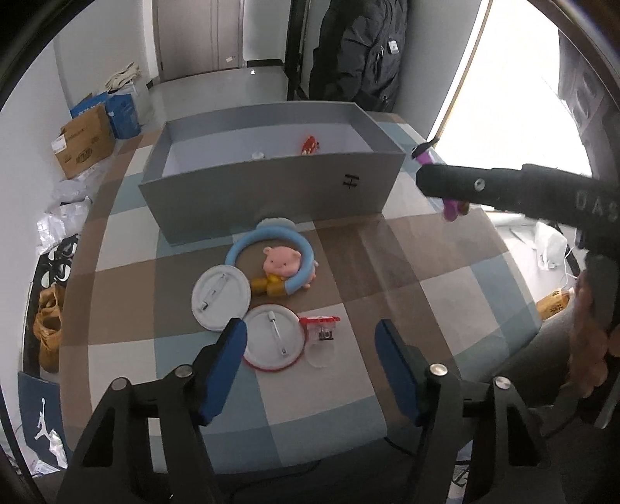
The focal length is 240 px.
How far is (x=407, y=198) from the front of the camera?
216 millimetres

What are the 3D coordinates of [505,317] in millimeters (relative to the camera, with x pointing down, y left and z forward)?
(47, -175, 155)

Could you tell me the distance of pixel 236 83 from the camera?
1.395m

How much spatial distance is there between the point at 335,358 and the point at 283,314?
4.1 centimetres

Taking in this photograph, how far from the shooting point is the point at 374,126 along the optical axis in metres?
0.175

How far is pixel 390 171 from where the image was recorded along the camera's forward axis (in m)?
0.160

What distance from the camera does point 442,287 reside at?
167 millimetres

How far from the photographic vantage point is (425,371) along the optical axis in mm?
72

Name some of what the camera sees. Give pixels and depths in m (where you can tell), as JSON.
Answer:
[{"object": "blue ring", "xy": [246, 241]}, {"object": "pink pig", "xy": [280, 261], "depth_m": 0.142}, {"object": "white badge", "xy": [221, 296], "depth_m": 0.139}, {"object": "red-rimmed pin badge", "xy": [271, 338], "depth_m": 0.135}, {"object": "cardboard box", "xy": [83, 141]}, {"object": "small clear bag", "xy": [322, 333]}]

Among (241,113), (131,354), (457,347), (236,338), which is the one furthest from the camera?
(241,113)

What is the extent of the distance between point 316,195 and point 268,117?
0.327ft

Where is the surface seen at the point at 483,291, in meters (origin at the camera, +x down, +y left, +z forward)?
(0.024, -0.152, 0.168)

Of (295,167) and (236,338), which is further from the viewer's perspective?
(295,167)

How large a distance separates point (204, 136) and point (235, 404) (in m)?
0.215

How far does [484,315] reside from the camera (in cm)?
15.6

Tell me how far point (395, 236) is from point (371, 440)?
0.504 ft

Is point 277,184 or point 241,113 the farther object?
point 241,113

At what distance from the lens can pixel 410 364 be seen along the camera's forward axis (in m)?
0.075
